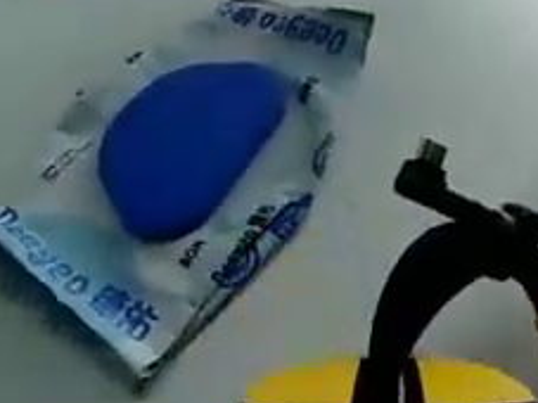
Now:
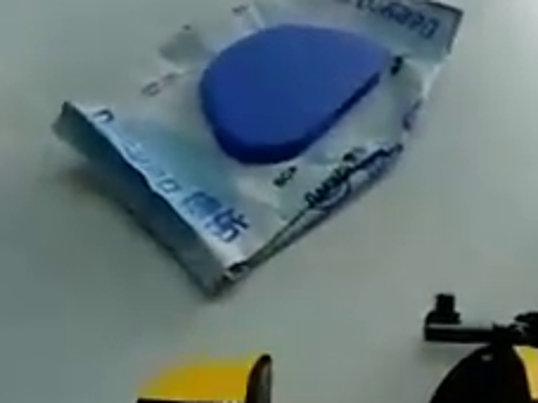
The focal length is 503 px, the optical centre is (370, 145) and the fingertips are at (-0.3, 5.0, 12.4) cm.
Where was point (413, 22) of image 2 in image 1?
[319, 37]
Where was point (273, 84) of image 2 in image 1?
[172, 144]
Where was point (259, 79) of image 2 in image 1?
[157, 141]
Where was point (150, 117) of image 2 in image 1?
[52, 207]
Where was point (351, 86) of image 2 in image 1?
[255, 130]
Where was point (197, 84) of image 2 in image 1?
[96, 158]
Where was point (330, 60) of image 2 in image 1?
[230, 103]
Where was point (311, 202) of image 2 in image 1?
[219, 281]
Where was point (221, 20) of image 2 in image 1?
[115, 75]
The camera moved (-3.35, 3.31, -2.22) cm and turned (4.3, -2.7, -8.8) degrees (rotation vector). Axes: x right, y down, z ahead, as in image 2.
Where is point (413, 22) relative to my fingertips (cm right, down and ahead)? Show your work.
In image 1: (319, 37)
Lens distortion: small
With the camera's turn undone = (319, 37) rotated by (-4.3, 2.7, 8.8) degrees = (357, 71)
Shift in x = 357 - 413 = -56 px
Pixels from centre = 357 - 370 = -13 px
Depth = (focal length · move right - pixels from centre · move ahead) / shift = (503 · (-3.35) - (-13) · (-2.22)) / (-56) = (-1685.05 - 28.86) / (-56) = -1713.91 / (-56) = 30.6 cm
Right of the camera ≈ 2.7 cm
Down from the camera ≈ -7.7 cm
Offset = (right, down, depth) - fingertips = (2.7, -7.7, 30.6) - (-0.3, 5.0, 12.4) = (3.0, -12.7, 18.2) cm
Would closing now pinch that exact spot? no
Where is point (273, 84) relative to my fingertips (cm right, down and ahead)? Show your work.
In image 1: (172, 144)
Lens distortion: too large to triangulate
Depth by eye ≈ 24.2 cm
Right of the camera = (x - centre x) · depth / focal length = (273 - 370) · 24.2 / 503 = -4.7 cm
Down from the camera = (y - centre y) · depth / focal length = (84 - 145) · 24.2 / 503 = -2.9 cm
Offset = (right, down, depth) - fingertips = (-4.7, -2.9, 24.2) - (-0.3, 5.0, 12.4) = (-4.4, -7.9, 11.8) cm
Would closing now pinch that exact spot? no
